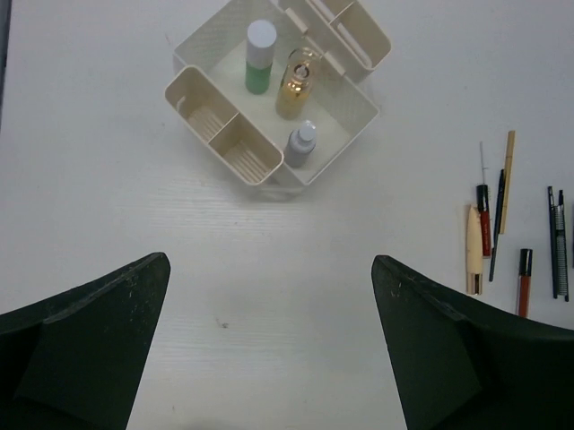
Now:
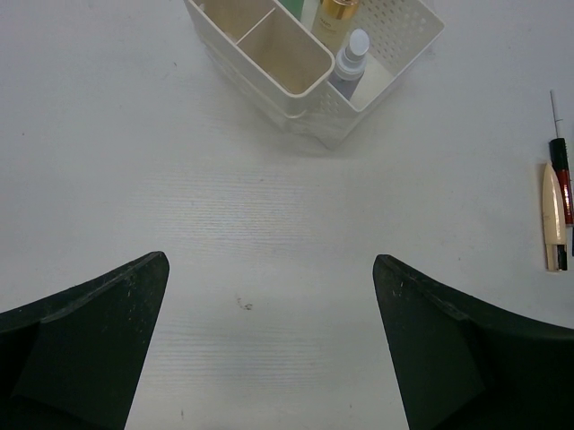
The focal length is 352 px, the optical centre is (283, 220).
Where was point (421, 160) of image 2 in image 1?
[368, 204]
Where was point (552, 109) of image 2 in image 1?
[480, 158]
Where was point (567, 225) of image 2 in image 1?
[484, 257]
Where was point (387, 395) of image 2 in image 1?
[334, 392]
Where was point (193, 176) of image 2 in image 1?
[179, 221]
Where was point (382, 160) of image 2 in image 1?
[336, 205]
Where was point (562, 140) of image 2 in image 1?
[486, 186]
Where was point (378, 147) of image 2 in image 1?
[332, 193]
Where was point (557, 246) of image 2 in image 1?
[474, 275]
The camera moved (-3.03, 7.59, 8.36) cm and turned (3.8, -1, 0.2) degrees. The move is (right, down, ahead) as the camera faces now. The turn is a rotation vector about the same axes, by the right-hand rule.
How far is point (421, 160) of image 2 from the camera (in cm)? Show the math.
Same point in image 1: (368, 204)
Lens distortion: small
Without the rotation = (368, 204) rotated by (-3.8, 1, -0.2) degrees = (374, 227)
Disparity in y = 227 − 160 = 67 px
Pixels from centre = 227 − 220 = 7 px
Depth = (focal length × move down − pixels from centre × move ahead) ÷ disparity = (352 × 7.59 − 7 × 8.36) ÷ 67 = (2671.68 − 58.52) ÷ 67 = 2613.16 ÷ 67 = 39.0 cm
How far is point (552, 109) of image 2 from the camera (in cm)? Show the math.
Same point in image 1: (480, 158)
Lens distortion: small
Without the rotation = (480, 158) rotated by (-3.8, 1, -0.2) degrees = (486, 181)
Disparity in y = 181 − 109 = 72 px
Pixels from centre = 181 − 220 = -39 px
Depth = (focal length × move down − pixels from centre × move ahead) ÷ disparity = (352 × 7.59 − (-39) × 8.36) ÷ 72 = (2671.68 − (-326.04)) ÷ 72 = 2997.72 ÷ 72 = 41.6 cm
